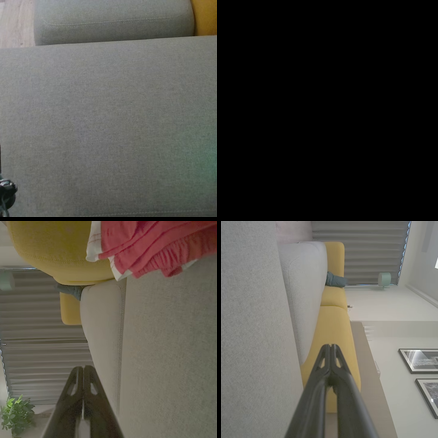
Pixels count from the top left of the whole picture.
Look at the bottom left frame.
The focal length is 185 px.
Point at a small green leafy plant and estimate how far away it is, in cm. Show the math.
Position in the image: (17, 415)
Endpoints: (2, 428), (30, 403)
Size in pixels = √((30 − 2)² + (428 − 403)²) = 38 px
Actual size ≈ 76.6 cm
Depth = focal length × actual size / size in pixels = 185 × 76.6 / 38 = 372.9 cm
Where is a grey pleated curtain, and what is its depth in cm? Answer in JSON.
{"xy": [36, 338], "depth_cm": 399.5}
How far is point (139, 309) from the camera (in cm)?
29.7
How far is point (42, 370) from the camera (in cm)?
423.8
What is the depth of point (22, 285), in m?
3.620
